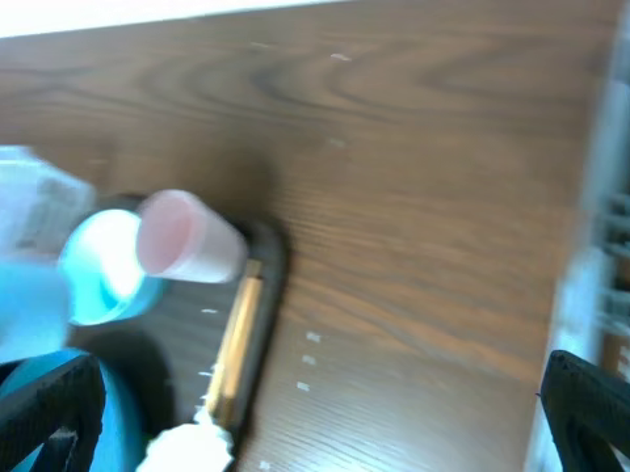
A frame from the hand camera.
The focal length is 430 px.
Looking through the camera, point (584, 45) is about 0.34 m away.
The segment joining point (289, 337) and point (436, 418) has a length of 0.14 m.
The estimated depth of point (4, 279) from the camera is 0.27 m.
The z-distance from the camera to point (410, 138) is 0.38 m.
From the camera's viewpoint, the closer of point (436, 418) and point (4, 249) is point (436, 418).
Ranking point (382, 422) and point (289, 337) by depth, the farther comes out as point (289, 337).
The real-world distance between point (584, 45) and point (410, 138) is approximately 0.16 m.
